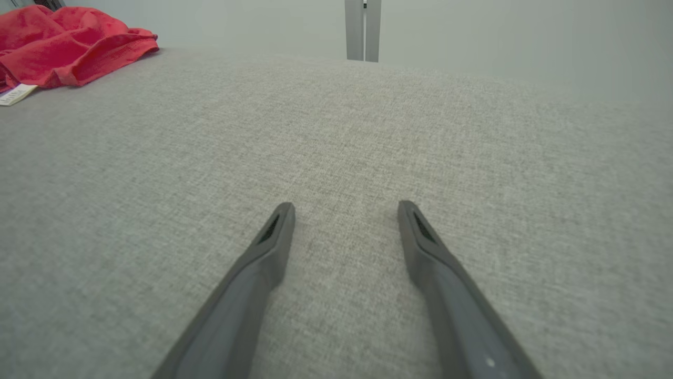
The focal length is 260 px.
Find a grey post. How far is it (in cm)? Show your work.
Location: (364, 28)
Endpoints: (345, 31), (379, 31)
Apparent size = 379 - 345 = 34 px
Real size: about 7.4 cm
Distance from the camera = focal length * real size / apparent size = 260 * 7.4 / 34 = 56.6 cm
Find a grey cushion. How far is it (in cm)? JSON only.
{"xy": [336, 132], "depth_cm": 14.6}
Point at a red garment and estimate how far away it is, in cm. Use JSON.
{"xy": [63, 42], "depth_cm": 26.3}
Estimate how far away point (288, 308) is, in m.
0.082
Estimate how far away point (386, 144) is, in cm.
13.7
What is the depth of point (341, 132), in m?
0.146
